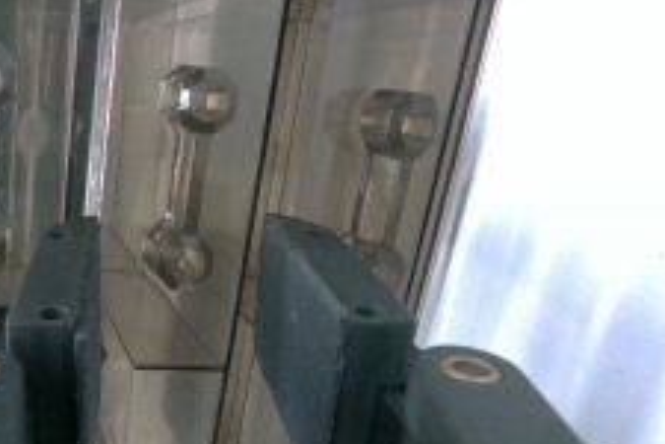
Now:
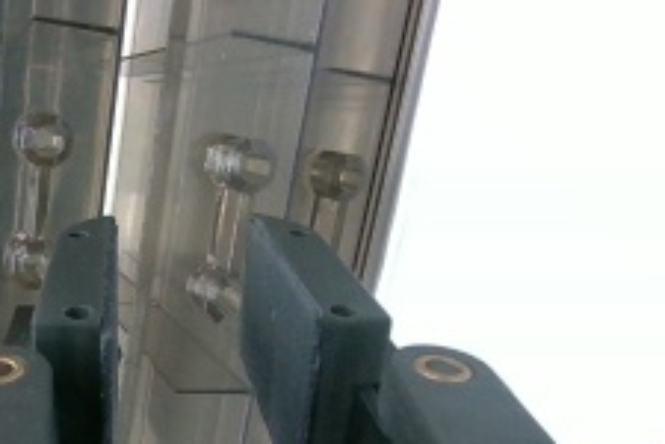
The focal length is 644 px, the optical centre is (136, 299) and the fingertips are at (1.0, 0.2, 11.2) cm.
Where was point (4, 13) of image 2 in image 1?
out of view
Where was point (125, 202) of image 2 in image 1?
[96, 161]
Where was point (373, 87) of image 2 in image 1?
out of view
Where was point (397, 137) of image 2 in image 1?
[480, 68]
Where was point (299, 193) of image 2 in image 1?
[346, 150]
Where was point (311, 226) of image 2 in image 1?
[356, 201]
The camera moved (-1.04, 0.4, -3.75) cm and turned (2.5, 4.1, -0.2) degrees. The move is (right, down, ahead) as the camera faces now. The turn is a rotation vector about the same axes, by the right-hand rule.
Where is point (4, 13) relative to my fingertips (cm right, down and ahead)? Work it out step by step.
In image 1: out of view, so can't triangulate
Depth ≈ 12.7 cm
Right of the camera = (x - centre x) × depth / focal length = (4 - 136) × 12.7 / 644 = -2.6 cm
Down from the camera = (y - centre y) × depth / focal length = (13 - 299) × 12.7 / 644 = -5.6 cm
Offset = (right, down, depth) - fingertips = (-2.6, -5.6, 12.7) - (1.0, 0.2, 11.2) = (-3.6, -5.8, 1.5) cm
Between the fingers? no
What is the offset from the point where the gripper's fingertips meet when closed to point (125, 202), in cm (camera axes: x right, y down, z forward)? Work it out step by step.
In image 1: (96, 161)
Lens distortion: small
With the camera's turn undone = (96, 161) rotated by (-2.5, -4.1, 0.2) degrees = (50, 189)
Disparity in x = 50 - 125 = -75 px
Pixels from centre = 50 - 136 = -86 px
Depth = (focal length × move right - pixels from centre × move ahead) / disparity = (644 × (-1.04) - (-86) × (-3.75)) / (-75) = (-669.76 - 322.5) / (-75) = -992.26 / (-75) = 13.2 cm
Right of the camera = (x - centre x) × depth / focal length = (125 - 136) × 13.2 / 644 = -0.2 cm
Down from the camera = (y - centre y) × depth / focal length = (202 - 299) × 13.2 / 644 = -2.0 cm
Offset = (right, down, depth) - fingertips = (-0.2, -2.0, 13.2) - (1.0, 0.2, 11.2) = (-1.2, -2.2, 2.0) cm
Between the fingers? no
